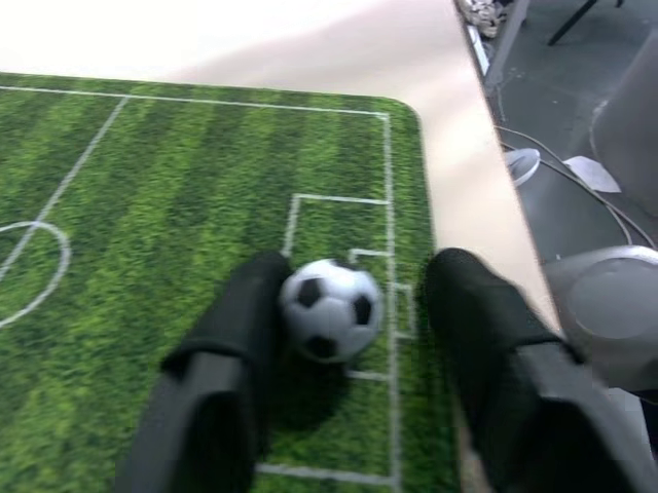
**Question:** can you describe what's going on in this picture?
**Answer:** a dark two-fingered gripper is reaching down around a small black and white ball on a green mat printed like a sports field. the mat has white lines and lies on a pale tabletop. off to the right there's a grey floor with some cables and a grey chair-like thing.

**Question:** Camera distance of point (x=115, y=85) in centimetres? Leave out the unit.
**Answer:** 17.8

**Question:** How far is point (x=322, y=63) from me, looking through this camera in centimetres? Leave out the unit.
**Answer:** 19.3

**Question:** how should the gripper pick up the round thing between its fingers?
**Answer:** center the fingers on either side of it and close gently so it doesn't roll or squirt away.

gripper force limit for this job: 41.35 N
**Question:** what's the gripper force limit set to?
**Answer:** the gripper force limit is 41.35 N.

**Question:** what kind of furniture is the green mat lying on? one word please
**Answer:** table

